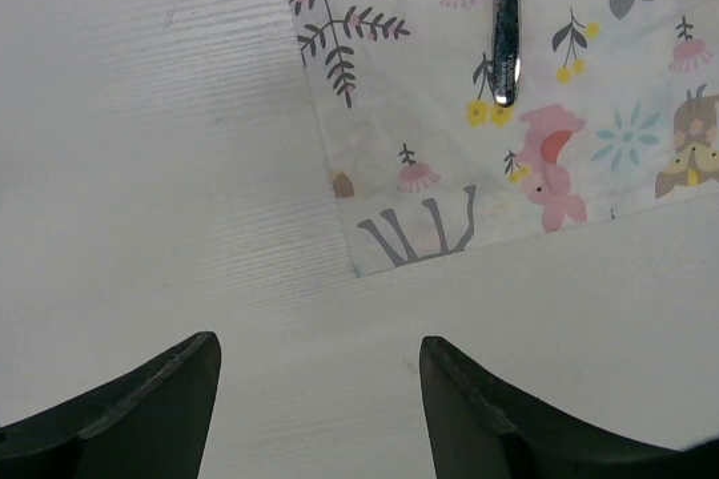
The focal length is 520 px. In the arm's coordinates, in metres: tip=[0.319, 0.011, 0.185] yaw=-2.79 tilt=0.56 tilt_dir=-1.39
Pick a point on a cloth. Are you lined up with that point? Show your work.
Cloth: at (634, 117)
Where the gripper would land: (298, 223)
Offset right in the image ≈ 0.194 m
Offset up in the image ≈ 0.062 m
Image right, in the arm's axes = (cos(yaw), sin(yaw)) = (cos(-2.79), sin(-2.79)) = (-0.939, -0.344)
Image up, in the arm's axes = (-sin(yaw), cos(yaw)) = (0.344, -0.939)
Move = offset right · image right + offset up · image up = 0.194 · (-0.939, -0.344) + 0.062 · (0.344, -0.939) = (-0.161, -0.125) m
Target = tip + move = (0.319, 0.011) + (-0.161, -0.125) = (0.158, -0.114) m
Length of the move = √((-0.161)² + (-0.125)²) = 0.204 m
Lined up (within 0.02 m)? 0.204 ≥ 0.02, so no
